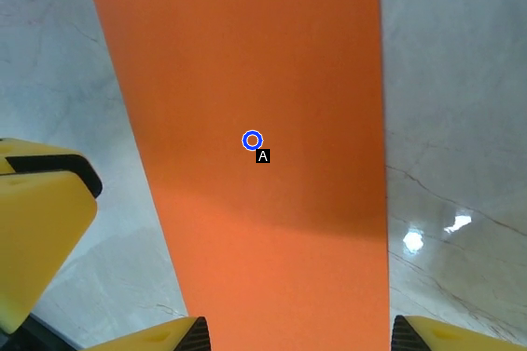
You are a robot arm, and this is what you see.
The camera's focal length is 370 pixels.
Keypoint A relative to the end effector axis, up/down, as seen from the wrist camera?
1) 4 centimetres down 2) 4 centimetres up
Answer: 2) 4 centimetres up
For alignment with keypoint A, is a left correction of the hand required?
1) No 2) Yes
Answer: 2) Yes
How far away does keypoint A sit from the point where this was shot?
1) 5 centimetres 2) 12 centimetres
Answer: 2) 12 centimetres
